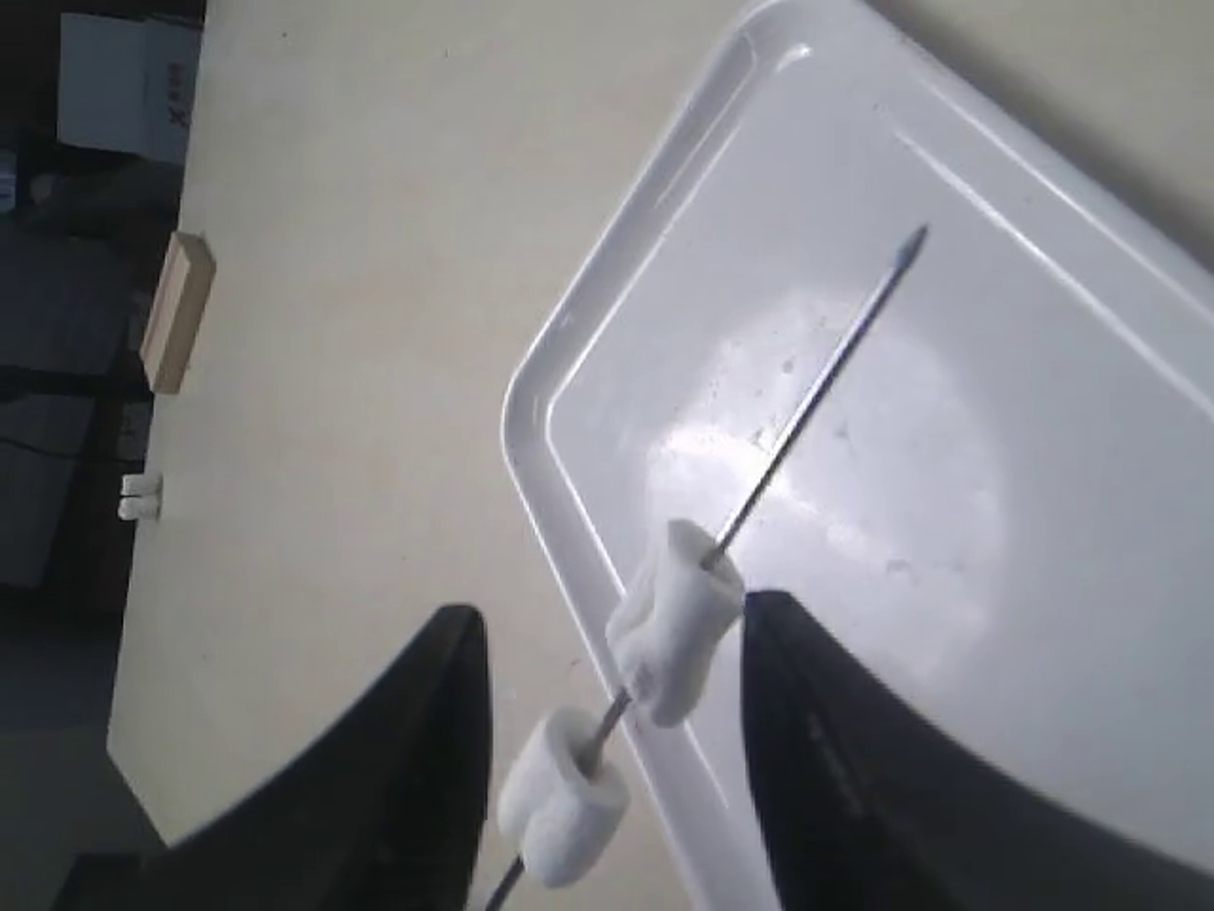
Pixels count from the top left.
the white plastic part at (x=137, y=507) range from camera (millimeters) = 738
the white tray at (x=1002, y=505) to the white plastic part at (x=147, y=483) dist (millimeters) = 709
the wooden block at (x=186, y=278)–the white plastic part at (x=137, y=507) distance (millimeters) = 188
